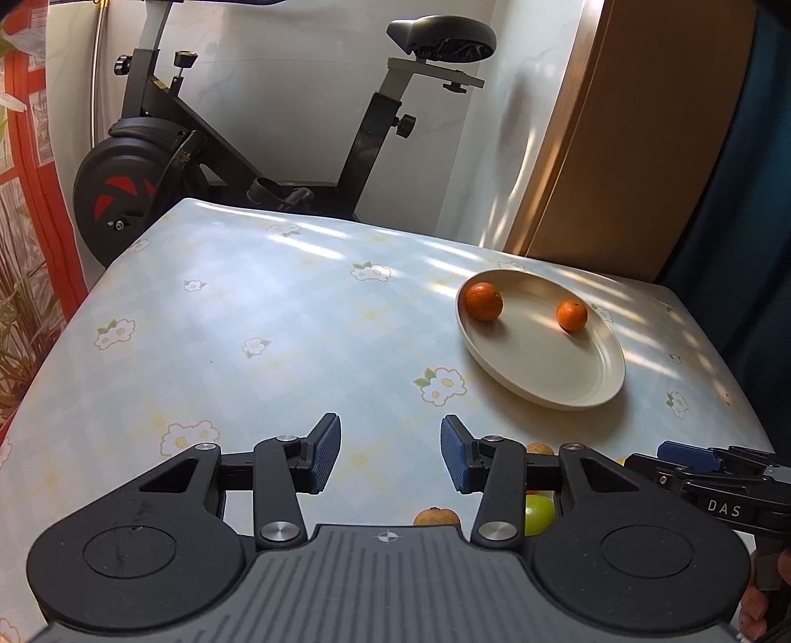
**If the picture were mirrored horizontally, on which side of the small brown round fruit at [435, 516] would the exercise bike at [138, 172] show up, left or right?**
right

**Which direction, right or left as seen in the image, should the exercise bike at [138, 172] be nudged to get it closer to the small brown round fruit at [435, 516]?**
right

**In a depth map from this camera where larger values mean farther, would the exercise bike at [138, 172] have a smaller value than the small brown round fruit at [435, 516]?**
no

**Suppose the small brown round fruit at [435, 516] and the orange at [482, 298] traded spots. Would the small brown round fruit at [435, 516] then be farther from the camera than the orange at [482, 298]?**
yes

